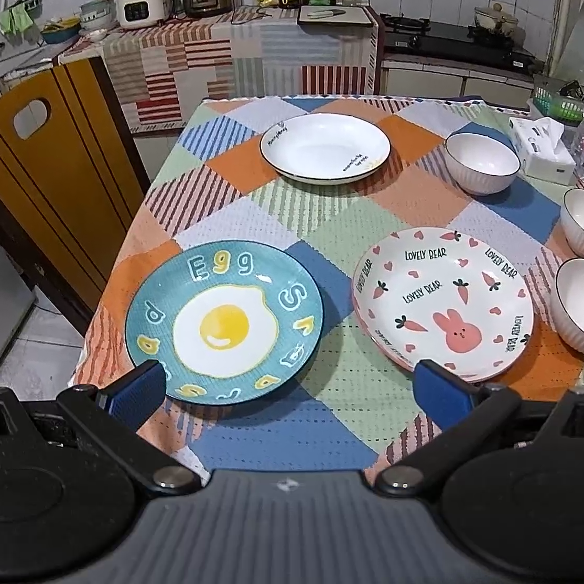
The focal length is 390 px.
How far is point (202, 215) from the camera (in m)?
0.535
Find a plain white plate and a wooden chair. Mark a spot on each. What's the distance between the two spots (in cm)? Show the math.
Plain white plate: at (325, 147), depth ≈ 62.4 cm
Wooden chair: at (40, 168), depth ≈ 56.0 cm
Difference in the image plane ≈ 48.8 cm
Depth difference = 62.4 − 56.0 = 6.4 cm
Total distance = √(difference in the image plane² + depth difference²) = √(48.8² + 6.4²) = 49.2 cm
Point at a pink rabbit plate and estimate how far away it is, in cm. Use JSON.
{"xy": [443, 296], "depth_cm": 41.1}
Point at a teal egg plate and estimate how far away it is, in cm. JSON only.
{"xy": [224, 327], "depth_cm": 40.1}
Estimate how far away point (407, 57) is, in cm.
135.4
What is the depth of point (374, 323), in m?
0.383
